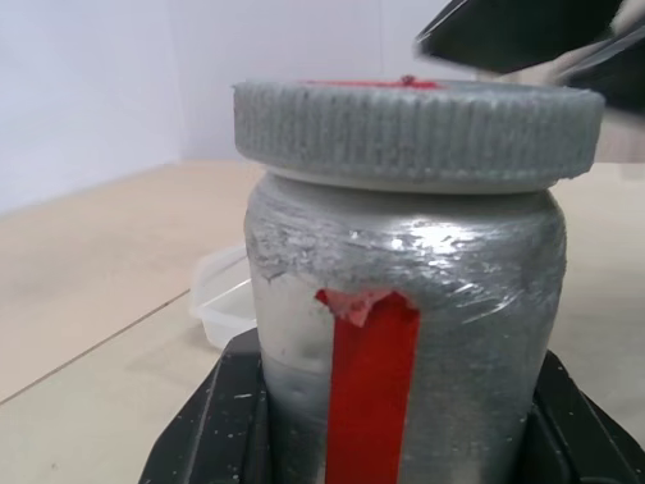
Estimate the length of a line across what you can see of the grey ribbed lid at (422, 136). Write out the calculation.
Actual span ≈ 4.3 cm
Edge pixels: (236, 136), (597, 136)
Span in the image = 597 - 236 = 361 px
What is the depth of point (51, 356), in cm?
26.7
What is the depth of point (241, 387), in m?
0.071
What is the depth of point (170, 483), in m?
0.059
